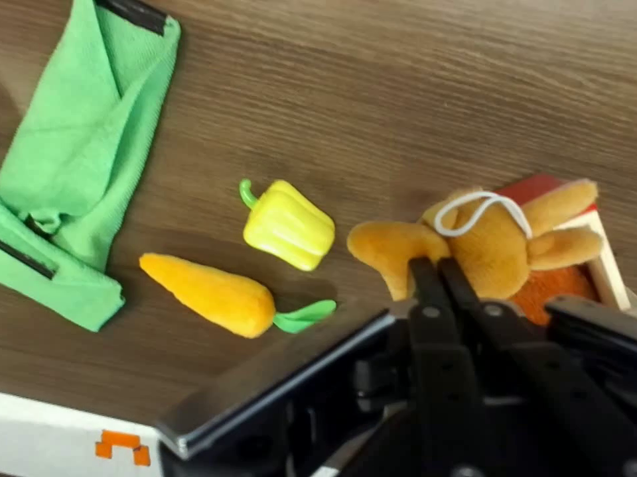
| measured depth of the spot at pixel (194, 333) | 42 cm |
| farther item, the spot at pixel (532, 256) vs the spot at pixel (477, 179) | the spot at pixel (477, 179) |
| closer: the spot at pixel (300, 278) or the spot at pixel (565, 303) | the spot at pixel (565, 303) |
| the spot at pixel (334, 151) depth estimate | 35 cm |
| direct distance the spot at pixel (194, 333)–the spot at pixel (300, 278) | 11 cm |
